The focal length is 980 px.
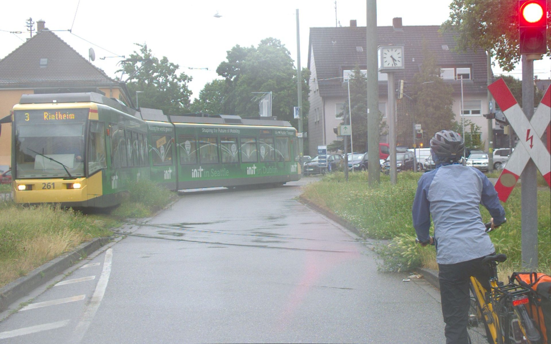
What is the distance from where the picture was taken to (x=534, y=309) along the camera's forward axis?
538cm

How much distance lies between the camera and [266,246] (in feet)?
52.3

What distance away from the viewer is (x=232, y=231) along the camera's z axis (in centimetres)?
1968

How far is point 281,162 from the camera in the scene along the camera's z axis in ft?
156

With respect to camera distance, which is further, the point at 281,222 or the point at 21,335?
the point at 281,222

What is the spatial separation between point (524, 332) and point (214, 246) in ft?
37.3

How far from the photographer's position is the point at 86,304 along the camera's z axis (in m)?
8.99

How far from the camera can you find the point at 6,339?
8.49m

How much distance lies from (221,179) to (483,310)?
120 ft

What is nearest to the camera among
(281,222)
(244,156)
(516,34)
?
(281,222)

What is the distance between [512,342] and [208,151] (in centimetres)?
3612

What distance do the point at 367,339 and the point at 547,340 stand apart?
2.76 metres

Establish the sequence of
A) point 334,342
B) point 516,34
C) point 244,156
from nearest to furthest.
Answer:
point 334,342 → point 516,34 → point 244,156

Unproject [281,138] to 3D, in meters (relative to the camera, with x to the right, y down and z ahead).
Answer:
(0.38, -1.47, 47.50)

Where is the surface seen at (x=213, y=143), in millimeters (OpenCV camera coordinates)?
(-2544, -1053, 41963)

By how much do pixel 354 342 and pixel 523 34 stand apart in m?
31.5

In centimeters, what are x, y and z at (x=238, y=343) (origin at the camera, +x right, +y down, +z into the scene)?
(-28, 139, 786)

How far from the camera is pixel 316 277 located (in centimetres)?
1186

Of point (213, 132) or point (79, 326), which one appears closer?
point (79, 326)

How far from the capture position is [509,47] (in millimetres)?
36913

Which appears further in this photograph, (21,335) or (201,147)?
(201,147)

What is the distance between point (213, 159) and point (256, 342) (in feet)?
112

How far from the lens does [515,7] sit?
33.4 metres
